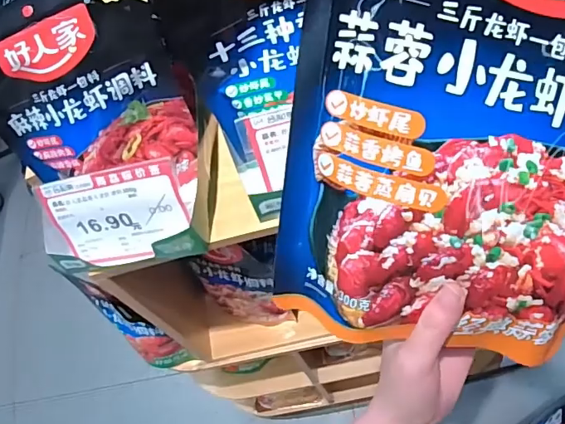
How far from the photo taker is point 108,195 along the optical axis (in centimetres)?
44.9

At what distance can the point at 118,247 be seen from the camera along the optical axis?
49.7 cm

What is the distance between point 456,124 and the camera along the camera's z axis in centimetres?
20.6

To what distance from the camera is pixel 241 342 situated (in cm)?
85.9

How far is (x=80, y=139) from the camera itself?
440mm

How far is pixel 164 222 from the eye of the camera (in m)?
0.472

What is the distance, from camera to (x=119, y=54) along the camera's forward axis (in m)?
0.394

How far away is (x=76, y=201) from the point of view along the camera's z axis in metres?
0.457

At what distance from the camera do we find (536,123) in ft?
0.659
